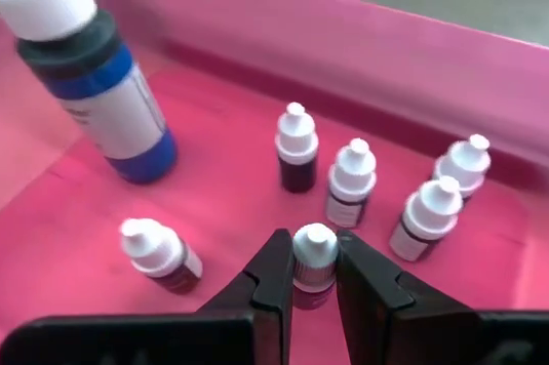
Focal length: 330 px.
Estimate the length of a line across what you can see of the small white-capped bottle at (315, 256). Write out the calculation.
Actual span ≈ 2.2 cm
Edge pixels: (315, 222), (315, 293)
Span in pixels = 293 - 222 = 71 px
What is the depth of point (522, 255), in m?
0.141
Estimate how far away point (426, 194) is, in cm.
11.5
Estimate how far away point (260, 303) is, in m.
0.061
